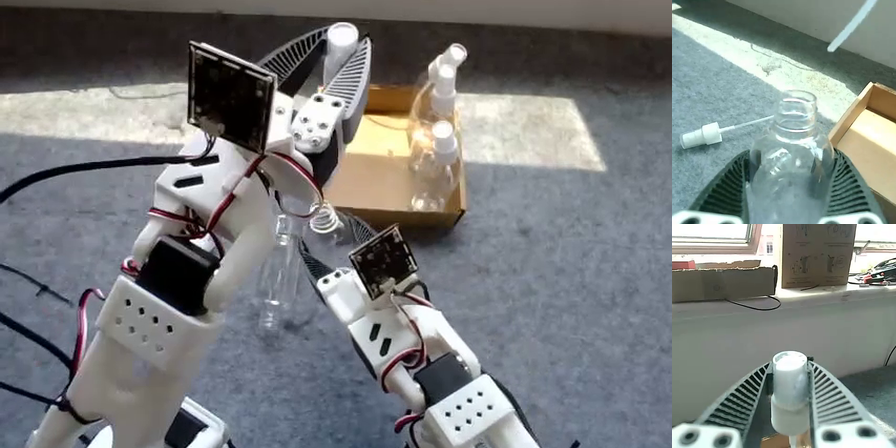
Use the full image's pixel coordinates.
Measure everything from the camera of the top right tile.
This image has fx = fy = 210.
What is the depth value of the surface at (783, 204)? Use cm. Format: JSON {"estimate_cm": 11.2}
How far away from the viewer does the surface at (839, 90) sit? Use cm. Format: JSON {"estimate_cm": 33.6}
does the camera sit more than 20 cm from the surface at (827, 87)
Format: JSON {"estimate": true}
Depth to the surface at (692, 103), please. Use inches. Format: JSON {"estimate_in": 11.6}
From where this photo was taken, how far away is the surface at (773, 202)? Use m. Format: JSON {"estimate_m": 0.112}
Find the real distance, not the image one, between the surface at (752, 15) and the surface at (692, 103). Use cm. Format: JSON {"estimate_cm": 33.5}
